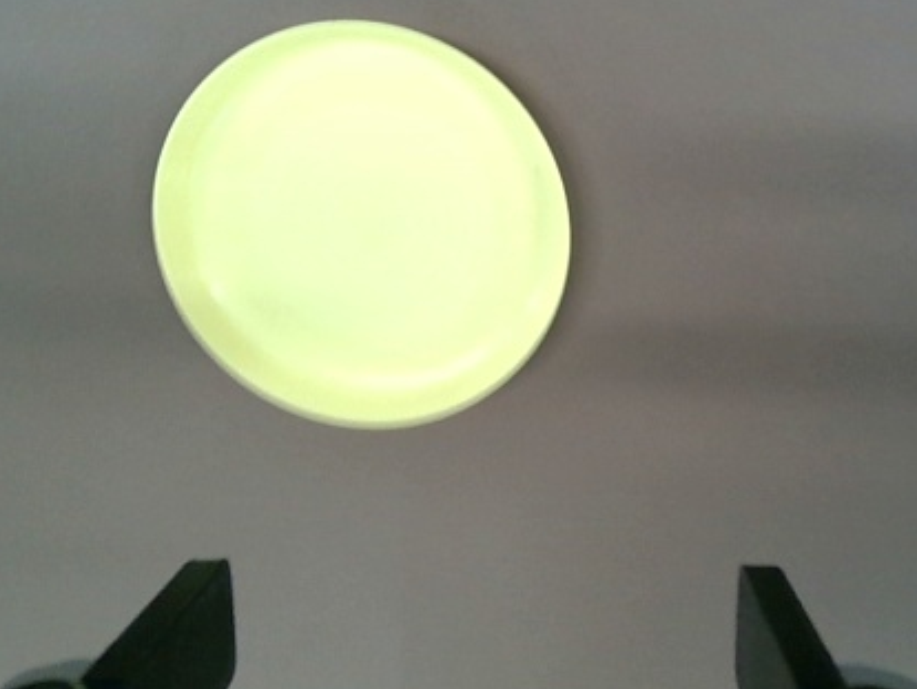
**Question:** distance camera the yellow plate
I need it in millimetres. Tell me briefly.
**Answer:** Maybe 389 mm.

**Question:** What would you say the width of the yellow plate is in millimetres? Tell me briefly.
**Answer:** My estimate is 184 mm.

